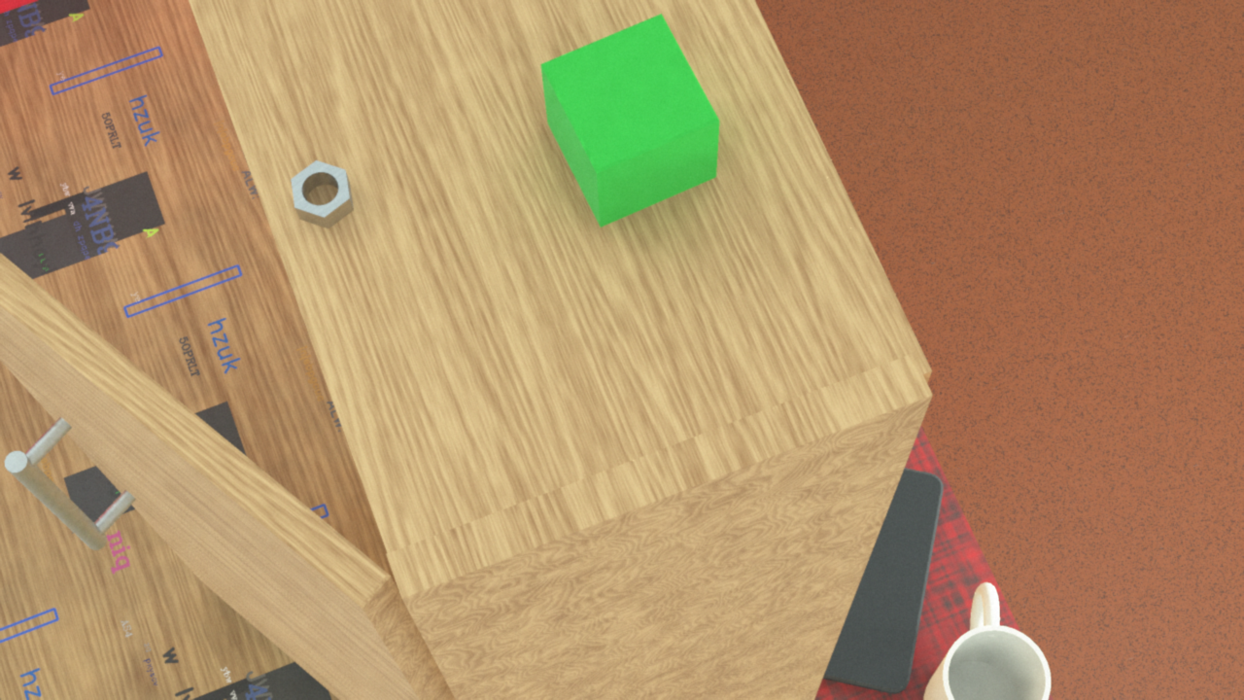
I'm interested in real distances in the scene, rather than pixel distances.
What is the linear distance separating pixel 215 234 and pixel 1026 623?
1.139 m

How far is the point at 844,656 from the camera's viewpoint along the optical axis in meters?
1.306

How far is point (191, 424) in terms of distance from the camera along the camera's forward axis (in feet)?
2.184

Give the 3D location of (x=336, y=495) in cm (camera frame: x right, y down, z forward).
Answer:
(-19.7, 10.1, 136.1)

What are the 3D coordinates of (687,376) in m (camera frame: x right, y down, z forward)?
(0.022, 0.009, 0.668)

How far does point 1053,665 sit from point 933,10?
2.739 ft

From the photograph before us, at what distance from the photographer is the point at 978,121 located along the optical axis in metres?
2.418

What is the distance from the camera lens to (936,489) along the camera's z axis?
1.346 meters

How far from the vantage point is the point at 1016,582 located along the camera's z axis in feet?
7.263

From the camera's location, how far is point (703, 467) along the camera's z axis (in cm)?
65.6

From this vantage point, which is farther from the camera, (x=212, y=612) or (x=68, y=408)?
(x=212, y=612)

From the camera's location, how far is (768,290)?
26.73 inches

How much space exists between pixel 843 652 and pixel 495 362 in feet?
2.271

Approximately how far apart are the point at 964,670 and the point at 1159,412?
106.2cm

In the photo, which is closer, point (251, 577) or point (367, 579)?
point (367, 579)

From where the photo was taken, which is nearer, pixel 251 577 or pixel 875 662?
pixel 251 577

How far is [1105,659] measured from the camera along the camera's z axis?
2.181m
